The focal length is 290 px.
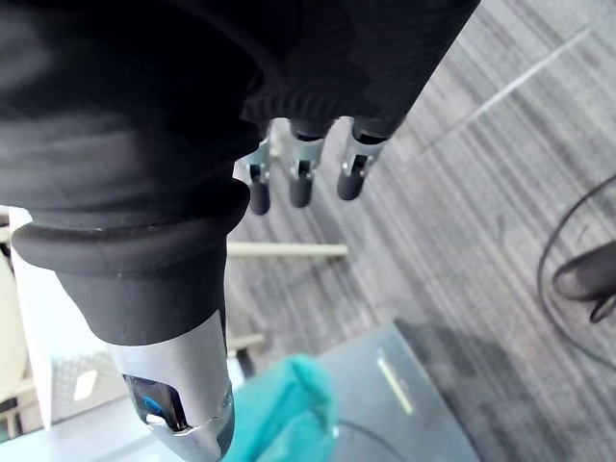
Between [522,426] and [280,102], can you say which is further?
[522,426]

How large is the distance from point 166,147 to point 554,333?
636mm

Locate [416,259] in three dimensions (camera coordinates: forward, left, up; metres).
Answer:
(0.621, -0.251, -0.037)

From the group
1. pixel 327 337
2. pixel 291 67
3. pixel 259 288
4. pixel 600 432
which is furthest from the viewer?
pixel 259 288

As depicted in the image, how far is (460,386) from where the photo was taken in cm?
56.8

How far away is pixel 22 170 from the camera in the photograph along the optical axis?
0.128 ft

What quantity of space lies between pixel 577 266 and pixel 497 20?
0.443 meters

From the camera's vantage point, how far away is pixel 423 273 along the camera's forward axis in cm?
61.2

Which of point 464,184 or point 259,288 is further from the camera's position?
point 259,288

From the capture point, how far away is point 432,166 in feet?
1.937

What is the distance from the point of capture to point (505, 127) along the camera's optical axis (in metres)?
0.505

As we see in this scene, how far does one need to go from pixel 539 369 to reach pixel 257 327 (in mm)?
765

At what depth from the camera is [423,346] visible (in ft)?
1.958

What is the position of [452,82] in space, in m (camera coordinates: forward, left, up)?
(0.558, -0.297, 0.309)

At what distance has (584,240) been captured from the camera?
44.2 centimetres

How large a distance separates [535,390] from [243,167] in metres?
0.624

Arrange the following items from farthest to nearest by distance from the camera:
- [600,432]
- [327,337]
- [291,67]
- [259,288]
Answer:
[259,288] → [327,337] → [600,432] → [291,67]

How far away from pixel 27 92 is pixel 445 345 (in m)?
0.684

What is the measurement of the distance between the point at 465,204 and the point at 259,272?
0.647m

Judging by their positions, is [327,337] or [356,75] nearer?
[356,75]

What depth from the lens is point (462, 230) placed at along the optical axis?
55.8 centimetres

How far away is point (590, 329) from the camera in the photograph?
44.1cm

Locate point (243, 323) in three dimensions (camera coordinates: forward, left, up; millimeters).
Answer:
(1056, 200, -298)
